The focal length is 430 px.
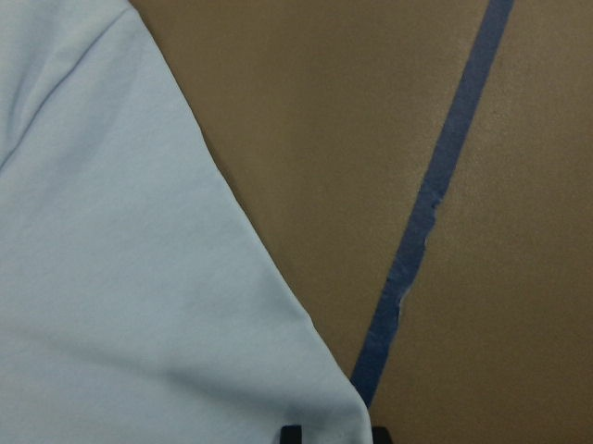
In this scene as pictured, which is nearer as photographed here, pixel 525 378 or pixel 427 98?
pixel 525 378

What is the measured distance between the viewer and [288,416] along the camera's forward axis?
0.157 meters

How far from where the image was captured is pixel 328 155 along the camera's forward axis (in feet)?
0.593

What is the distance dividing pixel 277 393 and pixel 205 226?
72mm

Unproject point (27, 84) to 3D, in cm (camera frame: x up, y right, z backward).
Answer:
(6.4, -12.6, -19.9)

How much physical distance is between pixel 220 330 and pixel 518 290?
0.376 ft

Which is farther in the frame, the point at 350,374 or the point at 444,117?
the point at 444,117

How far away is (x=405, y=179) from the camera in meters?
0.175

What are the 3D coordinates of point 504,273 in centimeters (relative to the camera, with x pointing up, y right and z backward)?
(-2.0, 7.9, -16.3)

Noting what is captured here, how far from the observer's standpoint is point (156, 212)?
0.182m

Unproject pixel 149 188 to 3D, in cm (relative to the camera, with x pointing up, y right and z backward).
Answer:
(1.4, -6.4, -18.5)

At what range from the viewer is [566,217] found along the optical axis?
166 millimetres

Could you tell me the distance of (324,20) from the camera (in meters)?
0.196

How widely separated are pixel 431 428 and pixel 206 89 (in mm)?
166

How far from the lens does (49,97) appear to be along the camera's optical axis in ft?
0.649

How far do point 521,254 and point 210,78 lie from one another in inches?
5.93

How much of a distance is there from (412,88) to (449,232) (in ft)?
0.212

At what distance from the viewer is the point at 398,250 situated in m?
0.169

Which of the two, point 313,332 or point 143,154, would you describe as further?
point 143,154

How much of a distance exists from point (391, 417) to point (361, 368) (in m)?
0.020

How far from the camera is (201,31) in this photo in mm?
201
